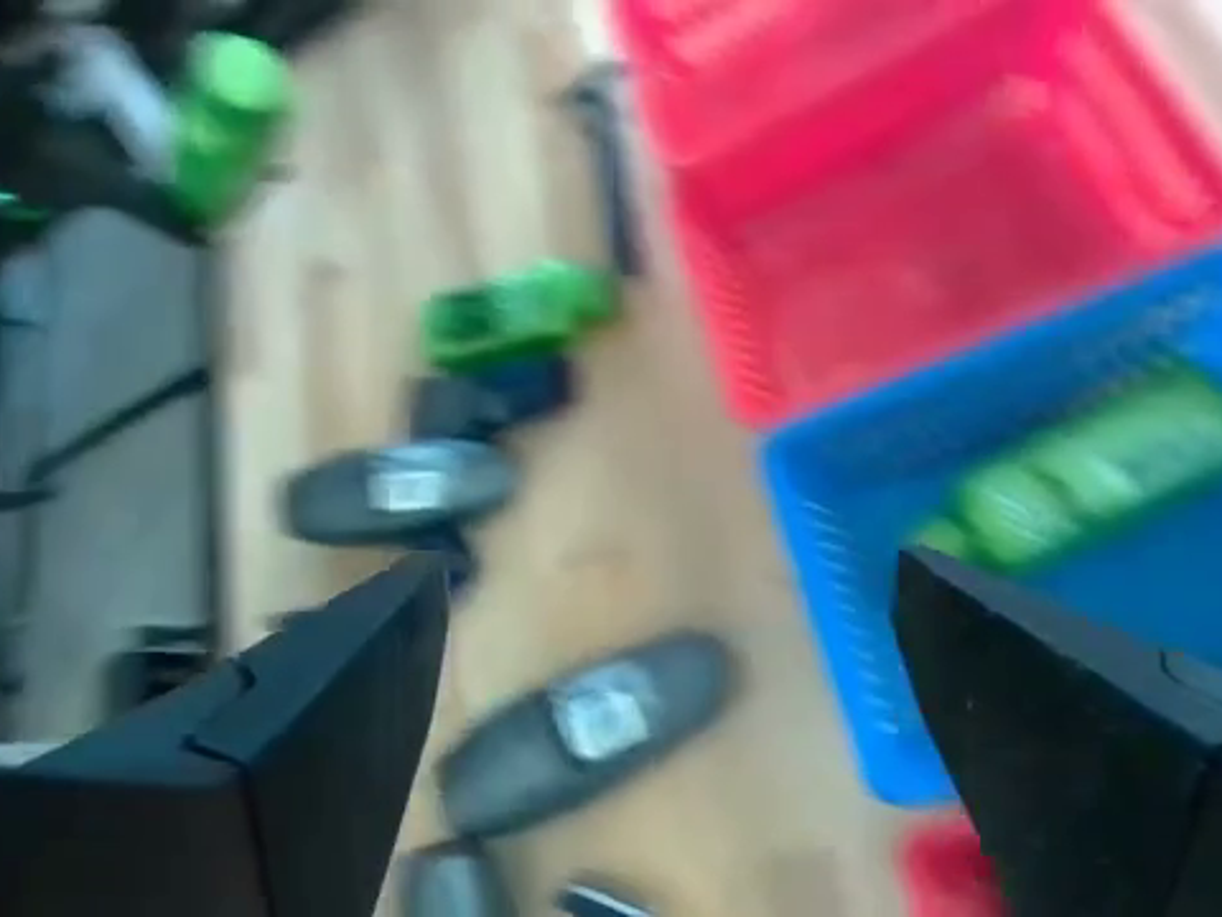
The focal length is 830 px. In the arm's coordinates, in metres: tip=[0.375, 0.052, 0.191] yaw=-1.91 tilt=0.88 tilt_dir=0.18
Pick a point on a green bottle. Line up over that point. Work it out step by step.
Green bottle: at (1095, 469)
Spot straight below the gripper: (959, 707)
Error right in the image ≈ 0.051 m
Error up in the image ≈ 0.063 m
Image right, in the arm's axes = (cos(yaw), sin(yaw)) = (cos(-1.91), sin(-1.91)) = (-0.333, -0.943)
Image up, in the arm's axes = (-sin(yaw), cos(yaw)) = (0.943, -0.333)
Move = error right × image right + error up × image up = 0.051 × (-0.333, -0.943) + 0.063 × (0.943, -0.333) = (0.042, -0.069) m
Target = tip + move = (0.375, 0.052) + (0.042, -0.069) = (0.417, -0.017) m
Distance to move = √(0.042² + (-0.069)²) = 0.081 m
Already lined up (within 0.02 m)? 0.081 ≥ 0.02, so no
